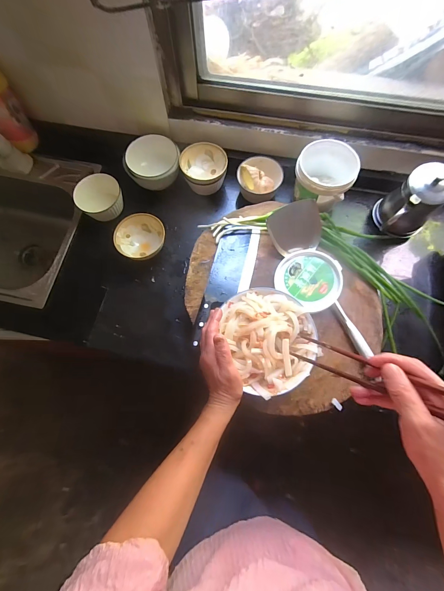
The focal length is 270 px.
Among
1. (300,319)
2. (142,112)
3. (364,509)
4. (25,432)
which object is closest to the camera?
(300,319)

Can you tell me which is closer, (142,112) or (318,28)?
(142,112)

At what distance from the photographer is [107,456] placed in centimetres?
121.4

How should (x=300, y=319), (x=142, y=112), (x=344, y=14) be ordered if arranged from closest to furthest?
(x=300, y=319)
(x=142, y=112)
(x=344, y=14)

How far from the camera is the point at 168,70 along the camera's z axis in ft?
1.858

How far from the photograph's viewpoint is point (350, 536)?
991 mm

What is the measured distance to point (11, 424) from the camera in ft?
3.922

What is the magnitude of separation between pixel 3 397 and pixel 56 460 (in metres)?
0.366

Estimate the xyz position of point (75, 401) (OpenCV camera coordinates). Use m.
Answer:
(-0.704, 0.510, 1.306)

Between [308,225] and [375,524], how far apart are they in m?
1.127

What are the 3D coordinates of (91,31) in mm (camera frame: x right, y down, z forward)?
(-262, -530, 543)

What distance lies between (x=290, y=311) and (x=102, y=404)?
1195 millimetres

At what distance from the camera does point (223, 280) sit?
0.535 m

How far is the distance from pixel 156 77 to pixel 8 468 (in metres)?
1.523

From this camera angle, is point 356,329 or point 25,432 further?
point 25,432

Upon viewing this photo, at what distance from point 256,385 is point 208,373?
9.6cm

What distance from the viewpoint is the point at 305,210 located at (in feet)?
1.787

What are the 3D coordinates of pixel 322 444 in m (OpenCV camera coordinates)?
(0.411, 0.612, 1.112)

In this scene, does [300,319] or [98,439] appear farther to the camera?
[98,439]

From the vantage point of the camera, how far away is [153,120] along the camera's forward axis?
653 millimetres

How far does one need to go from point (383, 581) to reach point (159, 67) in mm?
1626

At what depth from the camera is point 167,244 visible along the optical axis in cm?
66.2

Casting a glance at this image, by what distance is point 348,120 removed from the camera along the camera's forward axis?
0.653 metres
